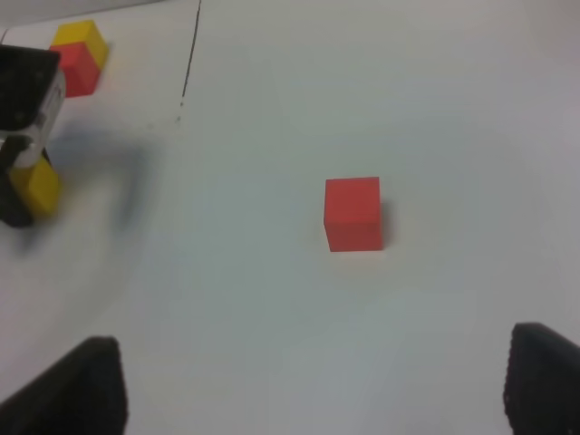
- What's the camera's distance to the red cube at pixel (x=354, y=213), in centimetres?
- ~39.6 centimetres
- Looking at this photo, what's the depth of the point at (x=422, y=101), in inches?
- ~20.2 inches
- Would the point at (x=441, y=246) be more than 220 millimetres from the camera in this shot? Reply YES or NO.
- YES
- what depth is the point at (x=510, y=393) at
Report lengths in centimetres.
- ~11.0 centimetres
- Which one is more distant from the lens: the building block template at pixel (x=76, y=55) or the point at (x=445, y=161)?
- the building block template at pixel (x=76, y=55)
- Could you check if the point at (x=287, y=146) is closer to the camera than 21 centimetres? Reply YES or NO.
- NO
